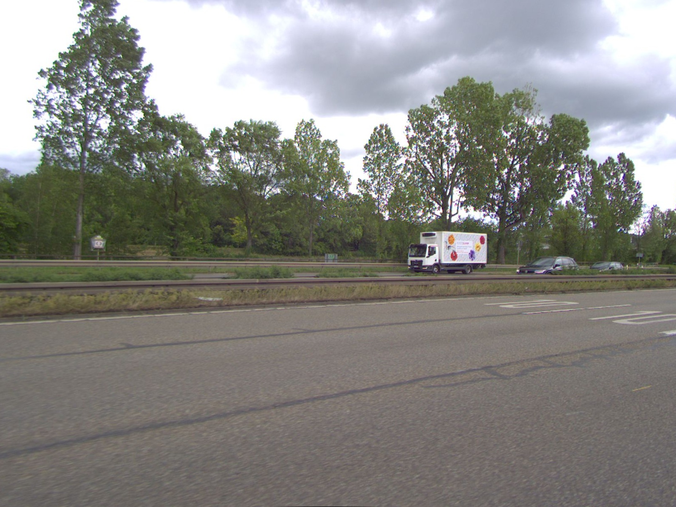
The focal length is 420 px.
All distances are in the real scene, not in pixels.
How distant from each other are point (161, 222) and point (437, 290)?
2522 cm

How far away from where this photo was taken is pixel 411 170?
44.9m

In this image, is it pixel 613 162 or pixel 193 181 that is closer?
pixel 193 181

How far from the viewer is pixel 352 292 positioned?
13.2 metres

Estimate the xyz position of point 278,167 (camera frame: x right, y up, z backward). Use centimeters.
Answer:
(-532, 742, -3719)

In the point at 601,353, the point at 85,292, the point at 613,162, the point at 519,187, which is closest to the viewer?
the point at 601,353

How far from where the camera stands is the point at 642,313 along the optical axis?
1137cm

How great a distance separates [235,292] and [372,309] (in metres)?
3.85

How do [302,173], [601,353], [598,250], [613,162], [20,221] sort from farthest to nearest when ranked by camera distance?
1. [598,250]
2. [613,162]
3. [302,173]
4. [20,221]
5. [601,353]

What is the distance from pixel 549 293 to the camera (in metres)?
16.9

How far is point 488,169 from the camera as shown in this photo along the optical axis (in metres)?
49.2

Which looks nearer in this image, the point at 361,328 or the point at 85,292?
the point at 361,328

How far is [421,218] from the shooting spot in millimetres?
47440

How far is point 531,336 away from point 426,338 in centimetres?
203

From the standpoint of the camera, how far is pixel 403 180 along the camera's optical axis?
147ft

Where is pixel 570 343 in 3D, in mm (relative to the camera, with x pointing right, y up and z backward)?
(3971, -1479, -7186)

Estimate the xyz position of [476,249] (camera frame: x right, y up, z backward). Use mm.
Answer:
(12932, 301, -39222)

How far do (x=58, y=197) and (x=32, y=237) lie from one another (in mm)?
4001

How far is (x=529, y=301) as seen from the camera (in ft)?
45.0

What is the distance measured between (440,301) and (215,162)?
25.9 m

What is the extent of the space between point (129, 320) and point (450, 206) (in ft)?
150

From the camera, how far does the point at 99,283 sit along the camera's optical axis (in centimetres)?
996
